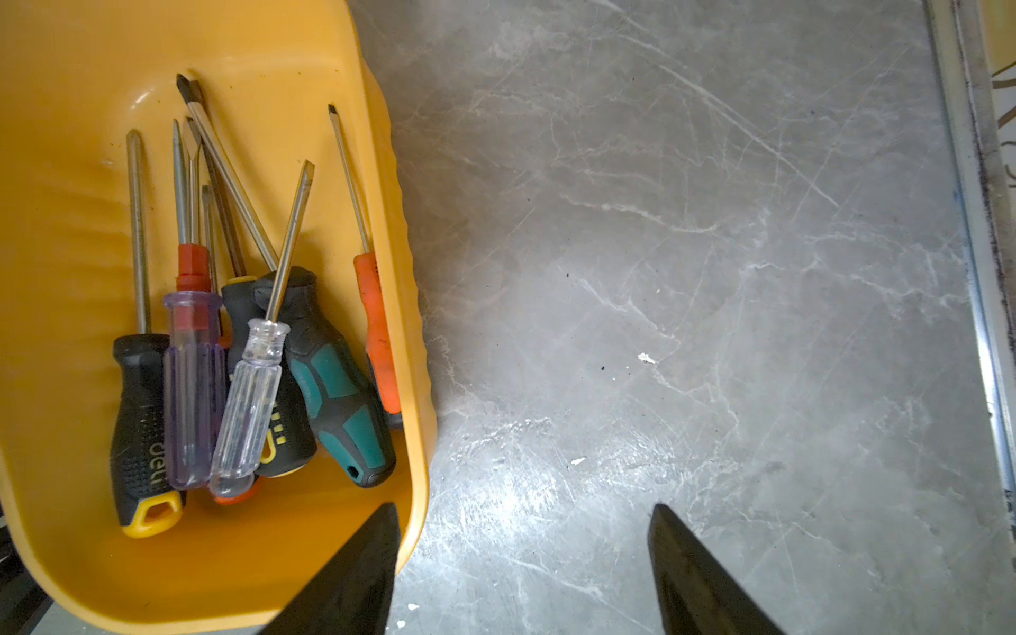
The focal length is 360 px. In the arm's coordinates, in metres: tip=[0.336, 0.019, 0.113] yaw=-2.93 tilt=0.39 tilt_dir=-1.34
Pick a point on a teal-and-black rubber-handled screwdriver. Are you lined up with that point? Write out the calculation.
Teal-and-black rubber-handled screwdriver: pixel (340, 395)
Where the gripper would land: (517, 397)
Error right in the image ≈ -0.086 m
Error up in the image ≈ 0.010 m
Image right, in the arm's axes = (cos(yaw), sin(yaw)) = (cos(-2.93), sin(-2.93)) = (-0.978, -0.210)
Image up, in the arm's axes = (-sin(yaw), cos(yaw)) = (0.210, -0.978)
Move = error right × image right + error up × image up = -0.086 × (-0.978, -0.210) + 0.010 × (0.210, -0.978) = (0.086, 0.008) m
New position = tip + move = (0.336, 0.019) + (0.086, 0.008) = (0.422, 0.027) m
Distance to move = √(0.086² + 0.008²) = 0.086 m
Lined up (within 0.02 m)? 0.086 ≥ 0.02, so no
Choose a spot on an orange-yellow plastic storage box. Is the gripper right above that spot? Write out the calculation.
Orange-yellow plastic storage box: pixel (93, 58)
Where the gripper would land: (517, 397)
Error right in the image ≈ -0.210 m
Error up in the image ≈ 0.163 m
Image right, in the arm's axes = (cos(yaw), sin(yaw)) = (cos(-2.93), sin(-2.93)) = (-0.978, -0.210)
Image up, in the arm's axes = (-sin(yaw), cos(yaw)) = (0.210, -0.978)
Move = error right × image right + error up × image up = -0.210 × (-0.978, -0.210) + 0.163 × (0.210, -0.978) = (0.240, -0.115) m
New position = tip + move = (0.336, 0.019) + (0.240, -0.115) = (0.576, -0.096) m
Distance to move = √(0.240² + (-0.115)²) = 0.266 m
Lined up (within 0.02 m)? 0.266 ≥ 0.02, so no
